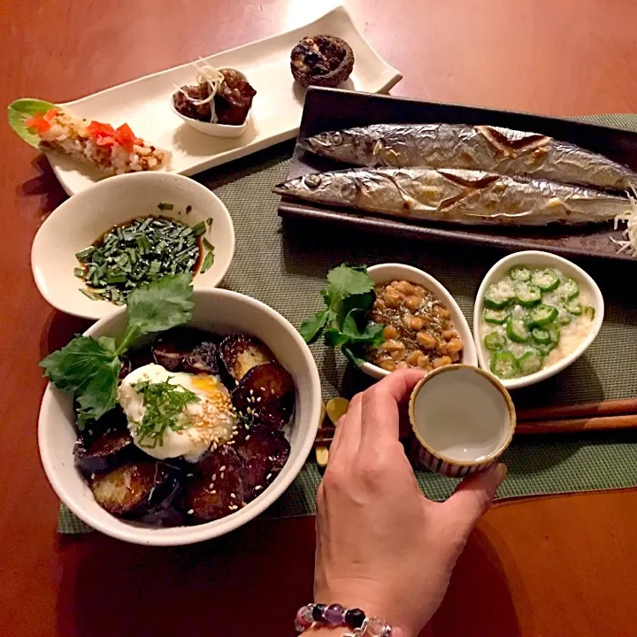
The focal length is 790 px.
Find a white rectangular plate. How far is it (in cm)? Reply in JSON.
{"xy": [264, 107], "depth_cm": 59.9}
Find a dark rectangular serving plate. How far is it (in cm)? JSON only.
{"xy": [548, 237], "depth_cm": 55.9}
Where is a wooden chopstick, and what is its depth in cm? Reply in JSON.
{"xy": [572, 418], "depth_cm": 49.0}
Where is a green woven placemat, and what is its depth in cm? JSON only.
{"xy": [462, 272], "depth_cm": 54.5}
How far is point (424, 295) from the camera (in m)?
0.505
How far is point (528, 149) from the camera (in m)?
0.571
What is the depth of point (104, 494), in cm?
38.9
